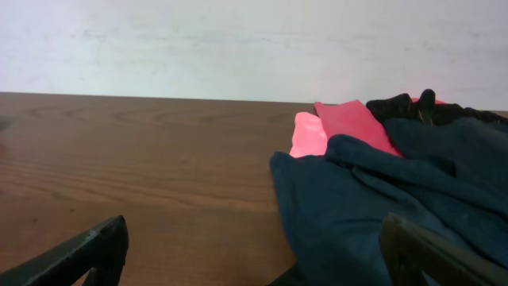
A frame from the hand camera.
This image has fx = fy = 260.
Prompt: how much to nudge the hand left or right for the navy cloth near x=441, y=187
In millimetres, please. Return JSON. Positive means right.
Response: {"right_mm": 207}

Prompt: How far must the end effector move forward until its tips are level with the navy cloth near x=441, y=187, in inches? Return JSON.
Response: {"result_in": 6.5}

